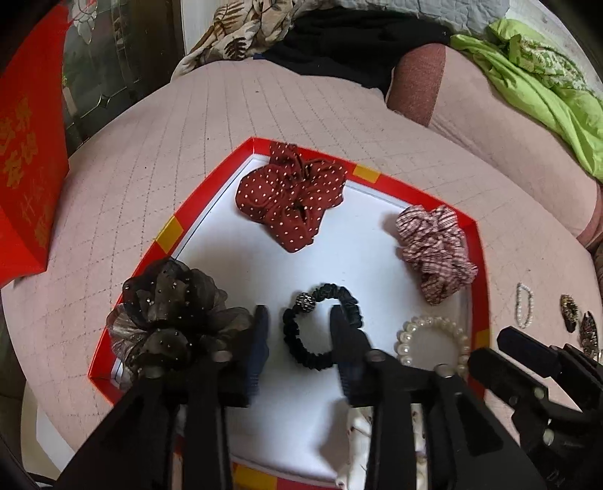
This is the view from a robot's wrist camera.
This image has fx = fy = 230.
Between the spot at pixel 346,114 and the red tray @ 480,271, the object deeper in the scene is the spot at pixel 346,114.
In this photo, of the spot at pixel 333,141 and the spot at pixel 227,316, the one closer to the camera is the spot at pixel 227,316.
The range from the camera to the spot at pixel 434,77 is 31.6 cm.
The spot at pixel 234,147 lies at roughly 25.5 cm from the camera.
